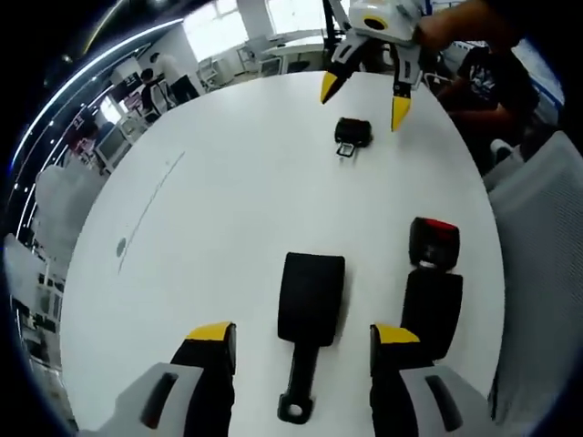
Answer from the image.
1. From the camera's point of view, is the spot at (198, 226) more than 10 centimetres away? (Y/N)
Y
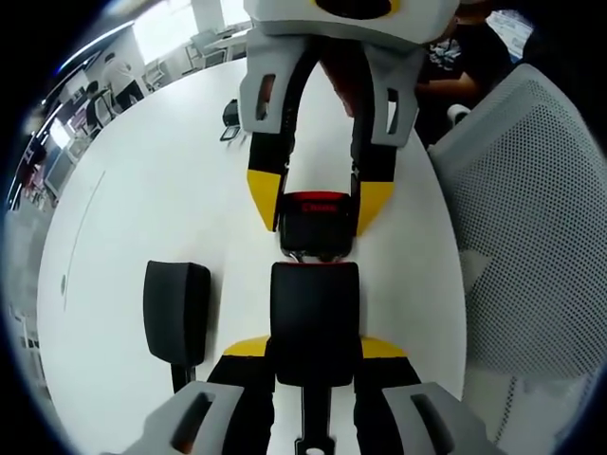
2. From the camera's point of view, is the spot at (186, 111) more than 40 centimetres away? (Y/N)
N
